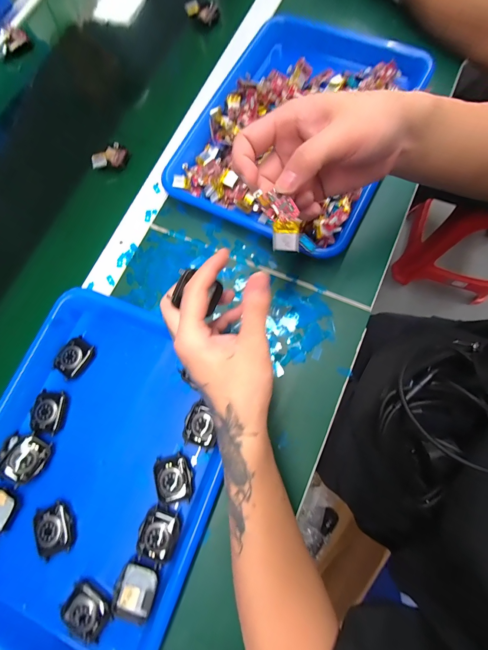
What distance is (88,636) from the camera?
258mm

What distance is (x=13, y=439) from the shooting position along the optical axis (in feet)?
1.006

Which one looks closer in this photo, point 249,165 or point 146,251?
point 249,165

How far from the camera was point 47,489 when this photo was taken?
29.5 centimetres

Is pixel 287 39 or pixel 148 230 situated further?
pixel 287 39

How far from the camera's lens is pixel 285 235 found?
207 mm

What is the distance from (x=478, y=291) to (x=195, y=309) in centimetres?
107.8

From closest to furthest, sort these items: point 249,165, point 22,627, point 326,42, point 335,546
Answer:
1. point 249,165
2. point 22,627
3. point 326,42
4. point 335,546

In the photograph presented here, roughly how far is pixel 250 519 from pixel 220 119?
0.458 m

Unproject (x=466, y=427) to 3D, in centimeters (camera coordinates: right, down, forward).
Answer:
(26.0, 12.0, 32.9)

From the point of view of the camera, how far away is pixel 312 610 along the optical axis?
0.210 metres

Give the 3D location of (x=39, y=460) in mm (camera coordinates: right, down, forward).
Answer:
(-214, 142, 295)

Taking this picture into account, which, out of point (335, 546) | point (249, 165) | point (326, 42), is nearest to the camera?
point (249, 165)

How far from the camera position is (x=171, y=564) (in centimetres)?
27.3

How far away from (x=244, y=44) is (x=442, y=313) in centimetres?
108.3

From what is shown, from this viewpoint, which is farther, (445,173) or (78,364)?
(78,364)

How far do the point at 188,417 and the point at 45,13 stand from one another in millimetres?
1269

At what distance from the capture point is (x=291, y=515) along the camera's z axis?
0.793 feet

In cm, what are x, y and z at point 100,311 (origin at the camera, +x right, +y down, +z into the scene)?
(-16.7, -1.6, 32.7)

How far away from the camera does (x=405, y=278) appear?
41.32 inches

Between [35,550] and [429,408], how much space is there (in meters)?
0.445

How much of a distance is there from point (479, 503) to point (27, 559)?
443 millimetres

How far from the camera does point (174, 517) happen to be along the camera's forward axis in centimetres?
28.1
